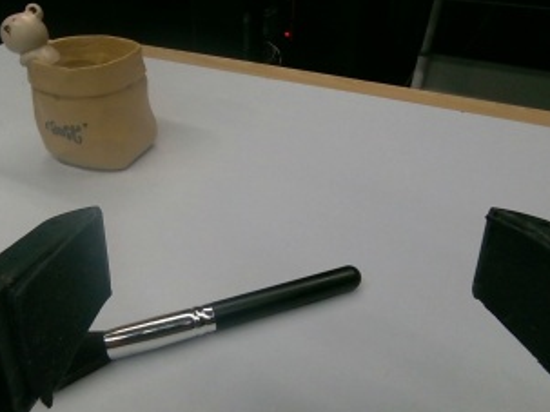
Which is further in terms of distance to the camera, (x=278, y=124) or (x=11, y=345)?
(x=278, y=124)

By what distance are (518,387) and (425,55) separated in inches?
62.59

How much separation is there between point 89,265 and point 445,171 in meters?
0.266

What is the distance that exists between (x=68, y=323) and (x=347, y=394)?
0.120 meters

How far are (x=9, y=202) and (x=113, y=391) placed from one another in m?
0.166

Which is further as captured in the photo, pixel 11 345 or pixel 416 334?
pixel 416 334

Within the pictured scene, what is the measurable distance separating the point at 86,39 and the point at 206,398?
0.859ft

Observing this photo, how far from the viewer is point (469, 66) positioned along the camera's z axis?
4.919 feet

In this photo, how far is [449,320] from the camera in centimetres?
18.5

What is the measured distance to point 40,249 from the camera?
0.068 meters

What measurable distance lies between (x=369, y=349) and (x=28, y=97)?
405mm

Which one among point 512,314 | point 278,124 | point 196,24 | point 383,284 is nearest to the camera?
point 512,314

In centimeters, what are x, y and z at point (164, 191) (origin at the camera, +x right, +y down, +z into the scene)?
(-7.5, -1.0, 26.4)

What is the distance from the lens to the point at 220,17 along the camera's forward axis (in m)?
1.507

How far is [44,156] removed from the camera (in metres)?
0.298

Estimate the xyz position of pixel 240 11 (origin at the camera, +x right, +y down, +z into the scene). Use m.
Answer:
(-0.137, -0.762, 1.538)

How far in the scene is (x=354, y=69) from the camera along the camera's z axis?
1.694 metres

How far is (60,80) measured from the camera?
0.238m

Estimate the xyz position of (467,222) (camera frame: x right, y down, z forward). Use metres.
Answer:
(0.115, 0.010, 0.242)

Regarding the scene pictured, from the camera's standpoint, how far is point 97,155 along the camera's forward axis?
269 mm

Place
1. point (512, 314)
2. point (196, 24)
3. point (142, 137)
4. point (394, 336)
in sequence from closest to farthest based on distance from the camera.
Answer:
point (512, 314) → point (394, 336) → point (142, 137) → point (196, 24)

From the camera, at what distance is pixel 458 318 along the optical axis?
18.6cm

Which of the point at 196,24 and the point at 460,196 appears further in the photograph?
the point at 196,24
